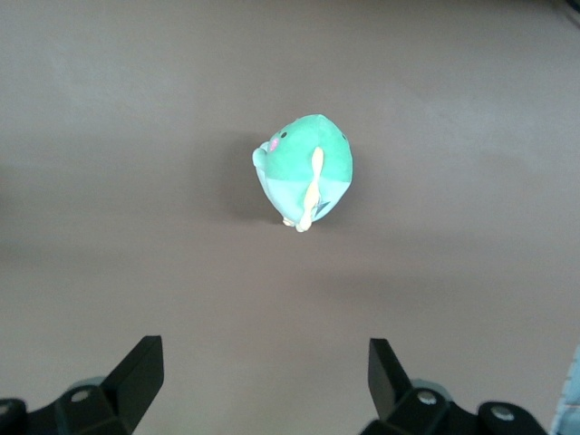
**At which pixel can you see the toy, and how far away, in centimeters?**
<304, 172>, 37.9 centimeters

